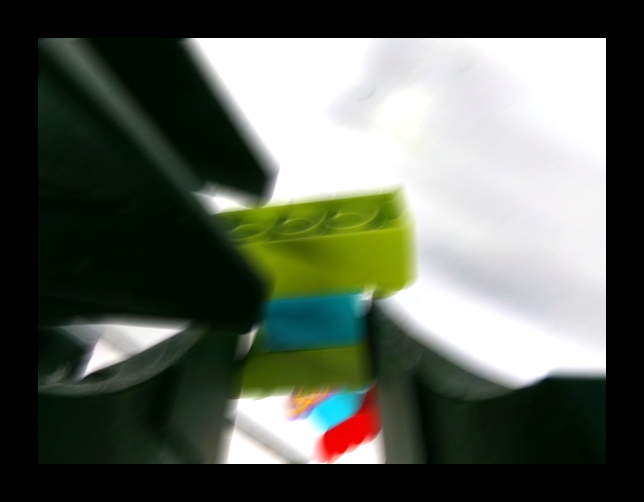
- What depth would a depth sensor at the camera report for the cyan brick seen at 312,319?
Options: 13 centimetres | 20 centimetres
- 13 centimetres
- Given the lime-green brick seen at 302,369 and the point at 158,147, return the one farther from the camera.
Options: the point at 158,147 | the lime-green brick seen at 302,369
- the lime-green brick seen at 302,369
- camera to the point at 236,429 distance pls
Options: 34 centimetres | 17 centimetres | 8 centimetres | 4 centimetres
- 34 centimetres
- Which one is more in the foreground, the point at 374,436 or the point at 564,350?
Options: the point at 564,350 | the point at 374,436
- the point at 564,350
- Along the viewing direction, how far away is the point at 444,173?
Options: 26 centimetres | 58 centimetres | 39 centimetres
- 26 centimetres
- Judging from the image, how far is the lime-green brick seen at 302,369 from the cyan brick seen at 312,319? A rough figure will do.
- 2 centimetres
